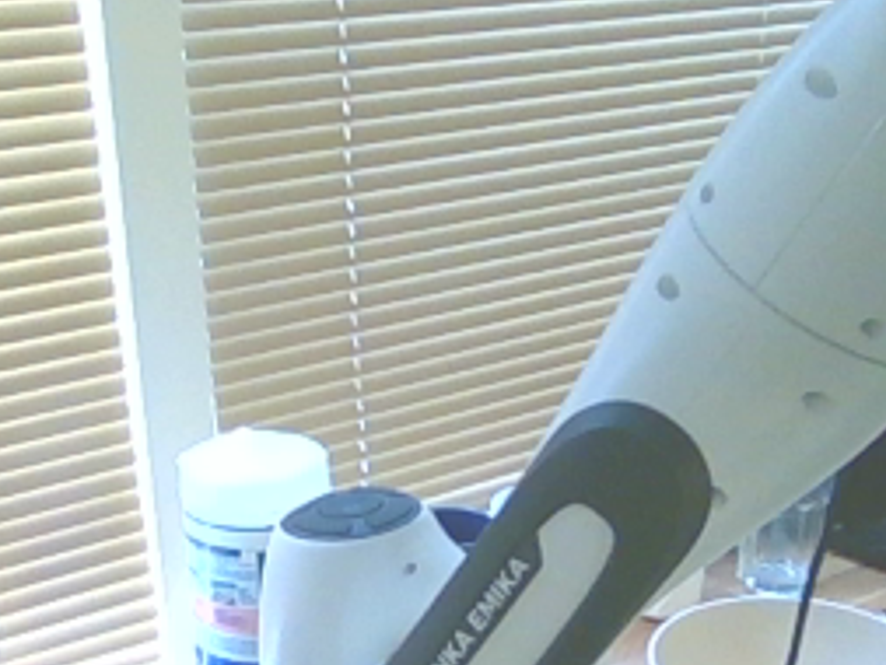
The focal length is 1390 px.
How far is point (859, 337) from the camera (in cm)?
45.0
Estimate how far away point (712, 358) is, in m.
0.473
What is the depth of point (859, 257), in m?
0.434
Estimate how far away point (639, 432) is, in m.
0.478
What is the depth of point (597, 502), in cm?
48.2
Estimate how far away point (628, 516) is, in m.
0.478
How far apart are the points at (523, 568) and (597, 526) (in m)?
0.032
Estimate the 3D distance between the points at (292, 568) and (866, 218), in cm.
31.3
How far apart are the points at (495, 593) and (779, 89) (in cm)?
19.4
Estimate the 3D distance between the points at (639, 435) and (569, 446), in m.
0.024
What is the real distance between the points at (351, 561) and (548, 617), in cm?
15.8
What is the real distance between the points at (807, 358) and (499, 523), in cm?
11.9
